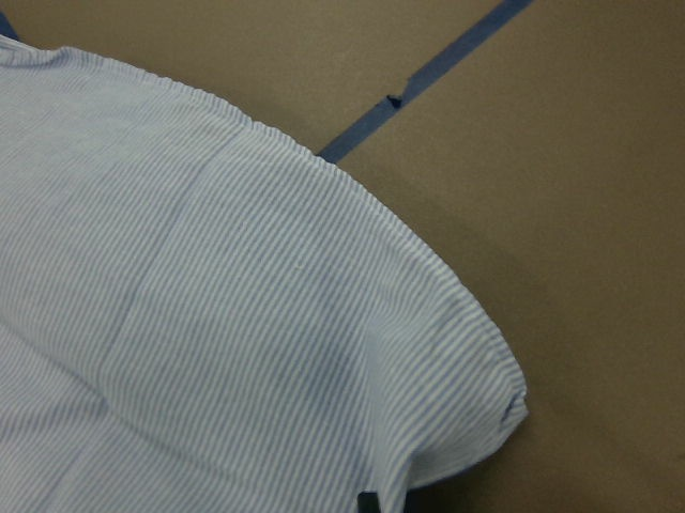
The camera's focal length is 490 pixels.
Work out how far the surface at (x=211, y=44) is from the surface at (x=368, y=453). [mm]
It's about 213 millimeters.
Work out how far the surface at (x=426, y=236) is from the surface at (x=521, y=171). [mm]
It's about 44 millimeters.
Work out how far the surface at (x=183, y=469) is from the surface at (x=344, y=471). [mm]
It's about 58 millimeters.
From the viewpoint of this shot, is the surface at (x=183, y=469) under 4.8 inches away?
No
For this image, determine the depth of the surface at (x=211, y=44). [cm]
That's 25.6 centimeters.
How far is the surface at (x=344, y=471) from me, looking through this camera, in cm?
Estimated at 16.0 centimeters.
